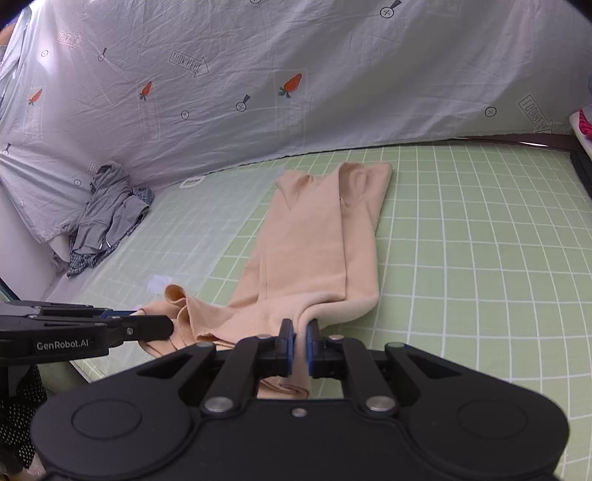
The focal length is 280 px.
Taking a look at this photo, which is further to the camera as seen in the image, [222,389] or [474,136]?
[474,136]

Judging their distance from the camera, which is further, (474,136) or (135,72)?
(135,72)

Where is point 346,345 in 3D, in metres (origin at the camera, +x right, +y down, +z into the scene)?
(0.015, 0.031, 0.092)

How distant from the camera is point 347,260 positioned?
0.34 metres

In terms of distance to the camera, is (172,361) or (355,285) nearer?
(172,361)

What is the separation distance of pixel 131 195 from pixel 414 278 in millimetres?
875

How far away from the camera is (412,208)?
1.317ft

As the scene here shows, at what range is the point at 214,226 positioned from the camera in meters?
0.53

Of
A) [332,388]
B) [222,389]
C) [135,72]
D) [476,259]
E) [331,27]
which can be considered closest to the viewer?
[222,389]

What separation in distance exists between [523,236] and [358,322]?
0.27 meters

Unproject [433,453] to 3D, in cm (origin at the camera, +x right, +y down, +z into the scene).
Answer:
(2.5, 3.7, 3.8)

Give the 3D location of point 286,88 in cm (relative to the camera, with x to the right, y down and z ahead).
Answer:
(-3.6, -39.0, 55.5)

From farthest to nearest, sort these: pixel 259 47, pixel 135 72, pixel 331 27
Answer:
pixel 135 72, pixel 259 47, pixel 331 27

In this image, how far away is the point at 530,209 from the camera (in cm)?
32.2

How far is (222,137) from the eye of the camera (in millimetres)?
685

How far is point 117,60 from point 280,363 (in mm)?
997

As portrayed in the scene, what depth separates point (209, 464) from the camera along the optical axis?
0.122 ft

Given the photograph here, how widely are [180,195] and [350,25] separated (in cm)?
61.8

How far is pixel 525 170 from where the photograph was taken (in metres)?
0.39

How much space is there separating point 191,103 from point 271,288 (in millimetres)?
615

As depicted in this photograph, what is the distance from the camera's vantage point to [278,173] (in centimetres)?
61.5

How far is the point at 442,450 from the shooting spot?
38 mm

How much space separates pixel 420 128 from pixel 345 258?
0.39 metres
